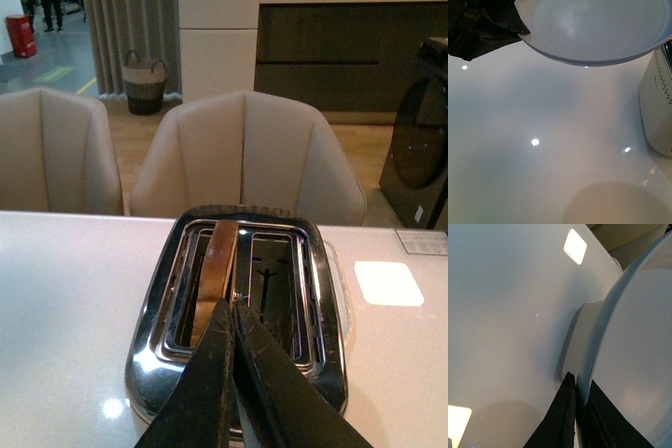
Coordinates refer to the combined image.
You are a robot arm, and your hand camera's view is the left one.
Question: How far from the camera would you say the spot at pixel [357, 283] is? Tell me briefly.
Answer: The spot at pixel [357, 283] appears at a camera distance of 59.7 cm.

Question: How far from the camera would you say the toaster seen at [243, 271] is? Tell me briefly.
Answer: The toaster seen at [243, 271] appears at a camera distance of 32.5 cm.

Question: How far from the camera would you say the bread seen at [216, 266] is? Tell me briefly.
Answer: The bread seen at [216, 266] appears at a camera distance of 28.5 cm.

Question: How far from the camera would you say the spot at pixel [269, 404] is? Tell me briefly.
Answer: The spot at pixel [269, 404] appears at a camera distance of 6.5 cm.

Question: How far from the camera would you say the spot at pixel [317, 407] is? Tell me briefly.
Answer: The spot at pixel [317, 407] appears at a camera distance of 6.4 cm.

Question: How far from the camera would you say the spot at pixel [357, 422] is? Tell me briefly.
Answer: The spot at pixel [357, 422] appears at a camera distance of 41.6 cm.

